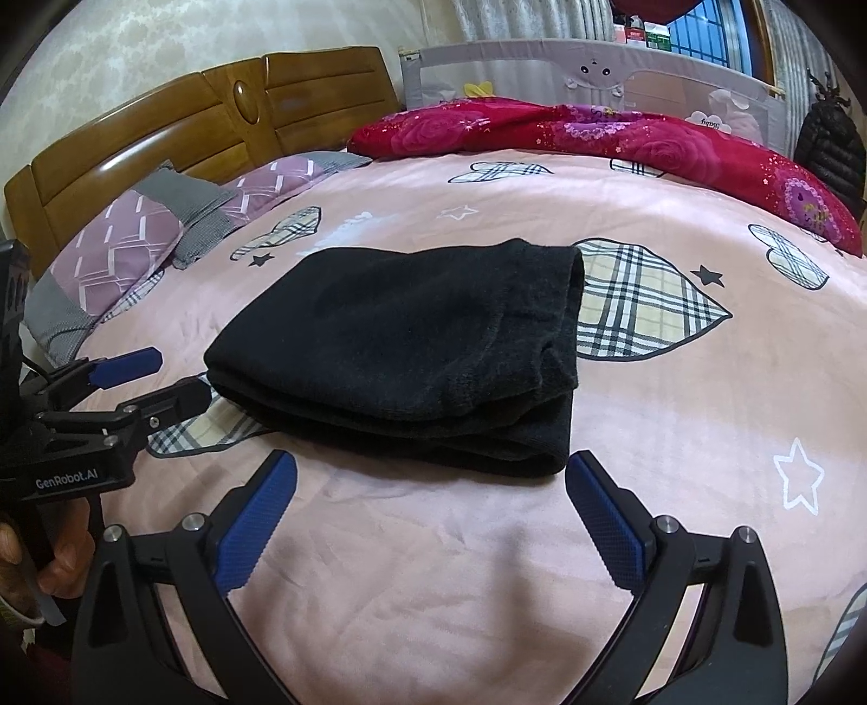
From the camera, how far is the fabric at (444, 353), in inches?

6.4 in

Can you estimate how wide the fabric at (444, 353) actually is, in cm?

12.7 cm

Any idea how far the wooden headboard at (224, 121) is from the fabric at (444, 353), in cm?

123.1 cm

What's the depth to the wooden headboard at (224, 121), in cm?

75.4 cm

